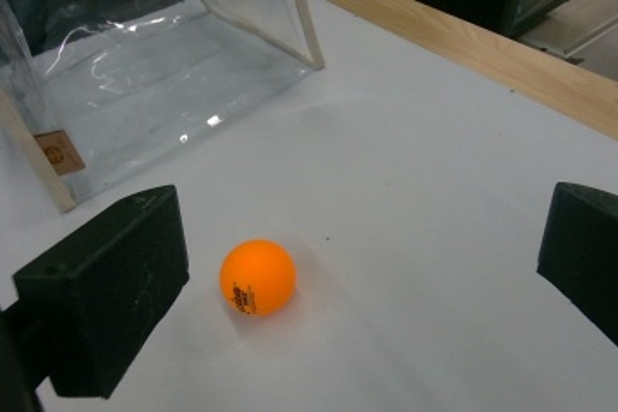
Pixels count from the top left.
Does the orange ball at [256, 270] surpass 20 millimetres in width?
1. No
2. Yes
2
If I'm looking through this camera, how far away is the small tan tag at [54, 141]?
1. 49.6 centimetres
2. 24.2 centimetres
2
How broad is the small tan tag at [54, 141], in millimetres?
18 millimetres.
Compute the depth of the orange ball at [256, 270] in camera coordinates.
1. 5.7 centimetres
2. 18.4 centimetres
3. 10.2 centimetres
2
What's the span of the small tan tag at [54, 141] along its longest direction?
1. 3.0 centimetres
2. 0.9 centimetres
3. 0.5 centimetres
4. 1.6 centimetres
1
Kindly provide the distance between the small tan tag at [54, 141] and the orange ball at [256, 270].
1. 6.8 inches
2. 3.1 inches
1
